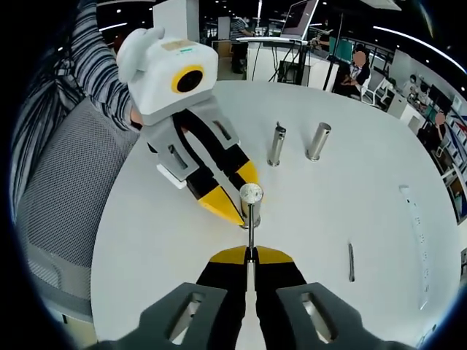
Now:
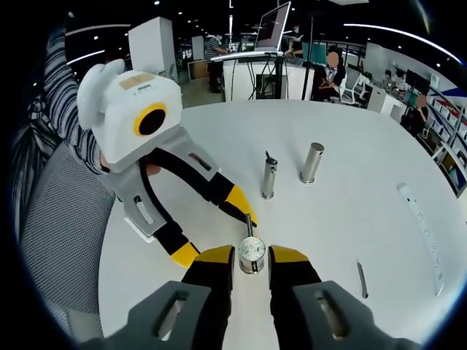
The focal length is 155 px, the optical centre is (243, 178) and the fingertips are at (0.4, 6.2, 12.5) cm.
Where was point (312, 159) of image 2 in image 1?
[319, 137]
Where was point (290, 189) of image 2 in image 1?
[295, 162]
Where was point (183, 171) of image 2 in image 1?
[205, 136]
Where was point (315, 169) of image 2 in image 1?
[321, 147]
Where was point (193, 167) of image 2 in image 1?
[214, 134]
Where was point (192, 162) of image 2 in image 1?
[214, 129]
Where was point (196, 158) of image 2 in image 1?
[219, 126]
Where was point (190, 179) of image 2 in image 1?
[209, 145]
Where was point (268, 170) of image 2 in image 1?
[276, 137]
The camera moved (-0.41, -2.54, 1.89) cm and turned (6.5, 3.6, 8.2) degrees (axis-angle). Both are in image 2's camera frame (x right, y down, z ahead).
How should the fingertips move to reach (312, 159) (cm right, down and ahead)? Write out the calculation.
Match in image 1: (319, 137)
Lens distortion: too large to triangulate
Estimated depth ≈ 19.7 cm
Right of the camera ≈ 9.6 cm
Down from the camera ≈ -2.7 cm
From the fingertips = (right, down, depth) − fingertips = (9.6, -2.7, 19.7) − (0.4, 6.2, 12.5) = (9.2, -8.9, 7.2) cm
Would the fingertips close on that exact spot? no
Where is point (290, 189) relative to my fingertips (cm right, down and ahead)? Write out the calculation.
Match in image 1: (295, 162)
Lens distortion: too large to triangulate
Estimated depth ≈ 22.2 cm
Right of the camera ≈ 6.9 cm
Down from the camera ≈ 1.7 cm
From the fingertips = (right, down, depth) − fingertips = (6.9, 1.7, 22.2) − (0.4, 6.2, 12.5) = (6.5, -4.5, 9.7) cm
Would the fingertips close on that exact spot? no
